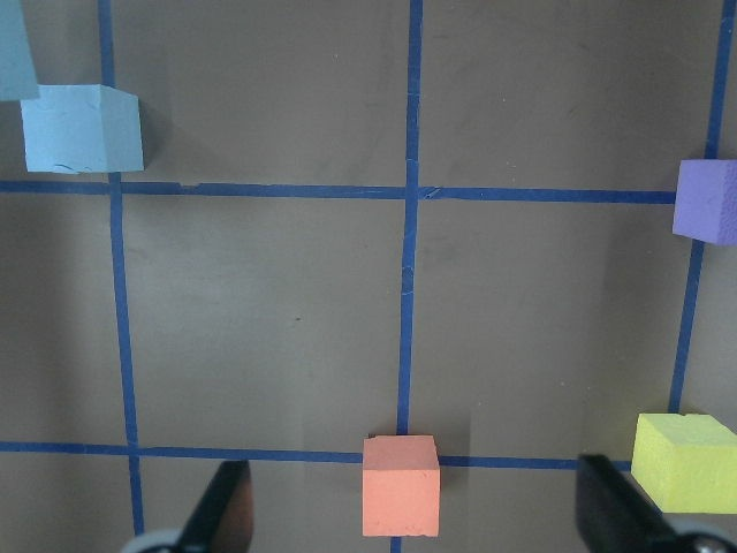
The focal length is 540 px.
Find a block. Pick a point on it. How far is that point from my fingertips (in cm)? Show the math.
Where the fingertips would meet: at (410, 470), depth ≈ 16.0 cm
Block: at (400, 463), depth ≈ 42.3 cm
Ahead = object depth − fingertip depth = 42.3 − 16.0 = 26.3 cm
Right of the fingertips ≈ 1.2 cm
Down from the fingertips ≈ 8.9 cm
Straight-line distance = √(ahead² + right² + down²) = √(26.3² + 1.2² + 8.9²) = 27.8 cm
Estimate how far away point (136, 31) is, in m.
0.419
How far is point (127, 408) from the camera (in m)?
0.470
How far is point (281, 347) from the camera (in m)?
0.459
